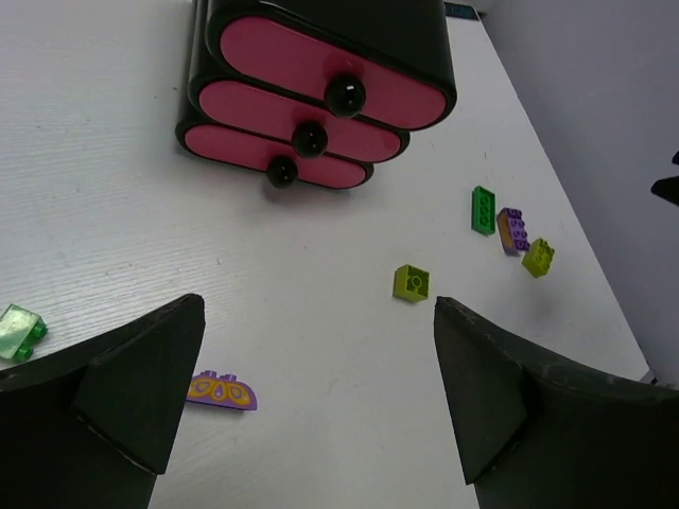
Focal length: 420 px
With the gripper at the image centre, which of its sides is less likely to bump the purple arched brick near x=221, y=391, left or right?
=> Right.
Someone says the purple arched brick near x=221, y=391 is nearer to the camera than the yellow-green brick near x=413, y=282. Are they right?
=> Yes.
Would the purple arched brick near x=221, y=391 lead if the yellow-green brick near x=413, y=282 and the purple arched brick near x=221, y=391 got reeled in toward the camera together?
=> Yes.
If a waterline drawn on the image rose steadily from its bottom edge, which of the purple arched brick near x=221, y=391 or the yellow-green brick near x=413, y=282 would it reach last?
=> The yellow-green brick.
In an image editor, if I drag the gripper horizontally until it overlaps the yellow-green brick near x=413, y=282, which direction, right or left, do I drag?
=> Right.
